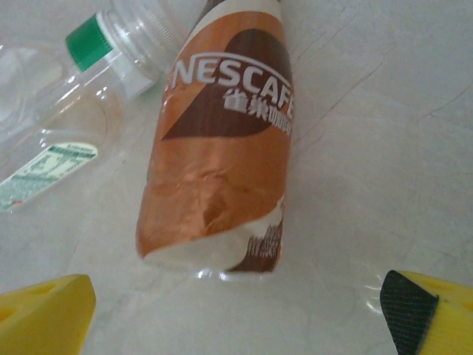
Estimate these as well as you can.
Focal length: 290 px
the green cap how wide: That'd be about 0.017 m.
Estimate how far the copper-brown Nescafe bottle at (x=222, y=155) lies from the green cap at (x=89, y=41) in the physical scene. roughly 0.087 m
